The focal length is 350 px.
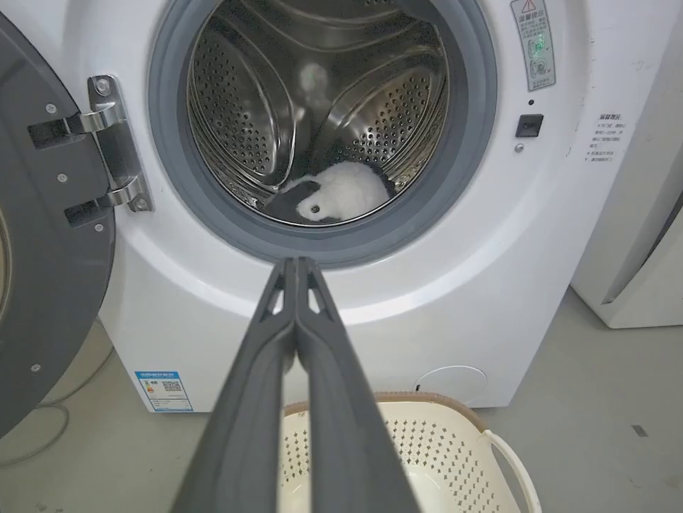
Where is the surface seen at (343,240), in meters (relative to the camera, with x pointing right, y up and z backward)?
(0.002, 0.020, -0.446)

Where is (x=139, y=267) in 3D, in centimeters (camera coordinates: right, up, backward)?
(-24.4, -1.4, -39.4)

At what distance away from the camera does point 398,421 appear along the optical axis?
494 mm

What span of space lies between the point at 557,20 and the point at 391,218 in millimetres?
241

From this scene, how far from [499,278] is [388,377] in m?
0.22

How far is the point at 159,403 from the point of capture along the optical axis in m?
0.55

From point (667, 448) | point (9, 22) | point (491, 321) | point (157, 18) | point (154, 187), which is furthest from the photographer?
point (667, 448)

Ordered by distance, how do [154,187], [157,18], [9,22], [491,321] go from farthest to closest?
[491,321] → [154,187] → [157,18] → [9,22]

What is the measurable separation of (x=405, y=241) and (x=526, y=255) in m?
0.14

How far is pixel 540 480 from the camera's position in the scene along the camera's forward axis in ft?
1.76

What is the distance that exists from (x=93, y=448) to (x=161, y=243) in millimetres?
423

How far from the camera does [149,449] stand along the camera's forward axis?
546mm

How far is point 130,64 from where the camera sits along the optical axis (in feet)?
0.97

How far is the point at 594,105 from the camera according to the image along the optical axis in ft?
1.08

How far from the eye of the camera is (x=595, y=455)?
56.9 centimetres

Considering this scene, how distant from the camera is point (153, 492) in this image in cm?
49.5

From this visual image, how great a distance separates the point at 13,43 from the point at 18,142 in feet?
0.24

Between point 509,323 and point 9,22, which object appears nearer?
point 9,22

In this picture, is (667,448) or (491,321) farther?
(667,448)

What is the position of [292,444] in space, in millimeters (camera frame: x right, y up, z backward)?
(-68, -257, -469)

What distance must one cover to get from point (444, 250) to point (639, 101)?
229 millimetres

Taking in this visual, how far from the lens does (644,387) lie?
673mm

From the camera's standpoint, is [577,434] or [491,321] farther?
[577,434]
